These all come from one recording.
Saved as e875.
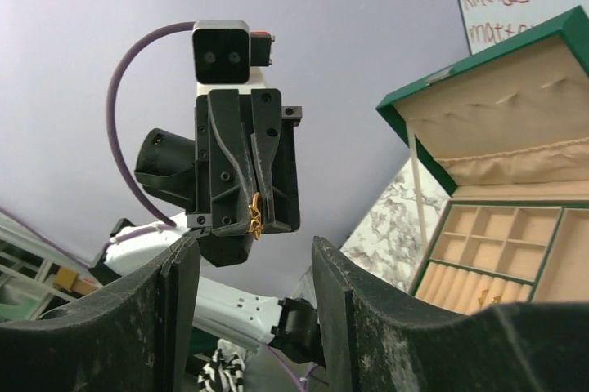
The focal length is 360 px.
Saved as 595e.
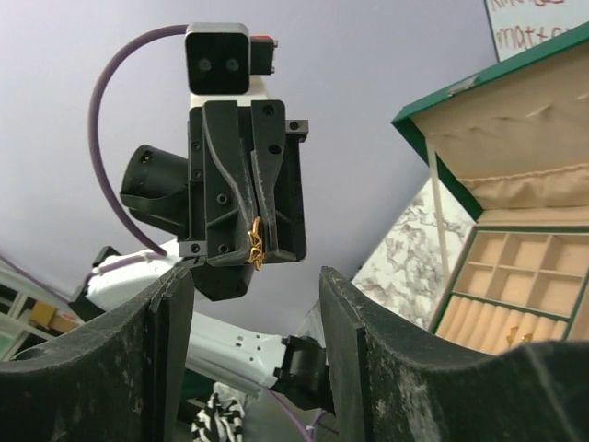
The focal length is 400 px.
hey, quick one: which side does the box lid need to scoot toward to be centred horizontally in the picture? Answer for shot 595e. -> left
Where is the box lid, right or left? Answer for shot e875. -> right
